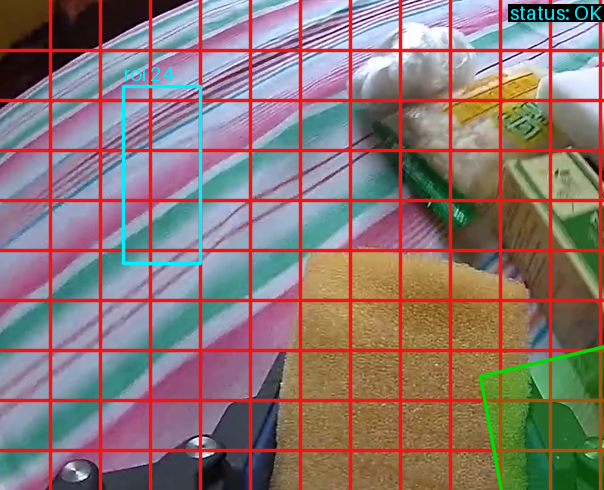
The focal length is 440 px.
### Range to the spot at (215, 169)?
18.4 centimetres

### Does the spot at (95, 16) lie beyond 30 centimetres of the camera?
Yes

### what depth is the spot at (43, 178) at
20.0 centimetres

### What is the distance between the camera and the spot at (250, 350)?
13.4 centimetres

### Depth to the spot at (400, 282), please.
10.1 centimetres

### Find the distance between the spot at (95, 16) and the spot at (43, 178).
30.0 centimetres

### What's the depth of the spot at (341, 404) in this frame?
8.8 centimetres

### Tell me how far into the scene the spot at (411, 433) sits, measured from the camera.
8.2 centimetres

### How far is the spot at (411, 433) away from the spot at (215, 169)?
13.7 centimetres

